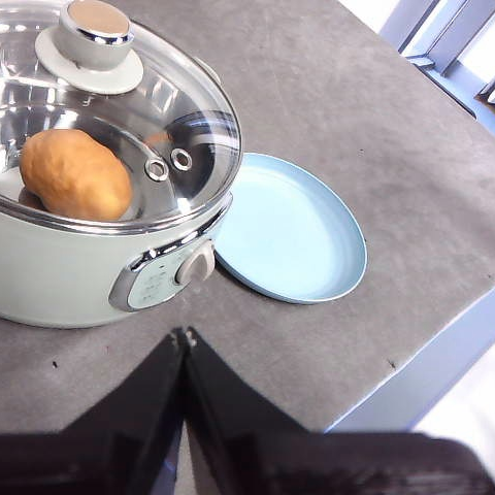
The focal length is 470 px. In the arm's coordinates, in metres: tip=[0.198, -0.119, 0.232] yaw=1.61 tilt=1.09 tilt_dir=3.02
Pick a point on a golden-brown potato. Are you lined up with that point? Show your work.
Golden-brown potato: pixel (75, 173)
Where the gripper would land, going straight down: below the image
Offset right in the image: about -0.043 m
Offset up in the image: about 0.189 m
Image right, in the arm's axes = (cos(yaw), sin(yaw)) = (cos(1.61), sin(1.61)) = (-0.039, 0.999)
Image up, in the arm's axes = (-sin(yaw), cos(yaw)) = (-0.999, -0.039)
Move = offset right * image right + offset up * image up = -0.043 * (-0.039, 0.999) + 0.189 * (-0.999, -0.039) = (-0.187, -0.050) m
Target = tip + move = (0.198, -0.119) + (-0.187, -0.050) = (0.011, -0.169) m
Length of the move = sqrt((-0.187)^2 + (-0.050)^2) = 0.194 m
Lined up (within 0.02 m)? 0.194 >= 0.02, so no
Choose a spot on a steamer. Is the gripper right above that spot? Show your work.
Steamer: pixel (52, 249)
Where the gripper would land, going straight down: below the image
Offset right in the image: about -0.046 m
Offset up in the image: about 0.107 m
Image right, in the arm's axes = (cos(yaw), sin(yaw)) = (cos(1.61), sin(1.61)) = (-0.039, 0.999)
Image up, in the arm's axes = (-sin(yaw), cos(yaw)) = (-0.999, -0.039)
Move = offset right * image right + offset up * image up = -0.046 * (-0.039, 0.999) + 0.107 * (-0.999, -0.039) = (-0.105, -0.050) m
Target = tip + move = (0.198, -0.119) + (-0.105, -0.050) = (0.093, -0.169) m
Length of the move = sqrt((-0.105)^2 + (-0.050)^2) = 0.116 m
Lined up (within 0.02 m)? 0.116 >= 0.02, so no
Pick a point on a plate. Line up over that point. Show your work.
Plate: pixel (290, 231)
Where the gripper would land, going straight down: below the image
Offset right in the image: about 0.191 m
Offset up in the image: about 0.282 m
Image right, in the arm's axes = (cos(yaw), sin(yaw)) = (cos(1.61), sin(1.61)) = (-0.039, 0.999)
Image up, in the arm's axes = (-sin(yaw), cos(yaw)) = (-0.999, -0.039)
Move = offset right * image right + offset up * image up = 0.191 * (-0.039, 0.999) + 0.282 * (-0.999, -0.039) = (-0.289, 0.180) m
Target = tip + move = (0.198, -0.119) + (-0.289, 0.180) = (-0.091, 0.061) m
Length of the move = sqrt((-0.289)^2 + 0.180^2) = 0.340 m
Lined up to begin with (within 0.02 m)? 0.340 >= 0.02, so no
